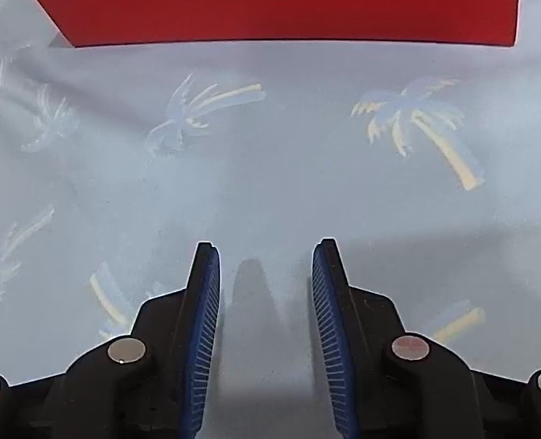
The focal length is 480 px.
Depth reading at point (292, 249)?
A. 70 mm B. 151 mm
B.
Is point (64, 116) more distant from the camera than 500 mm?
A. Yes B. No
B.
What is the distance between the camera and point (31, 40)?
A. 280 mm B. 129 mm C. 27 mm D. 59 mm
A.
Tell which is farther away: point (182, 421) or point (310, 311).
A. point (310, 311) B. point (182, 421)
A.
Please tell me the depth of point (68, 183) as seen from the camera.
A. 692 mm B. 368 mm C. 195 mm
C.
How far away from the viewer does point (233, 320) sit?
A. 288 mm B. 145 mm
B.
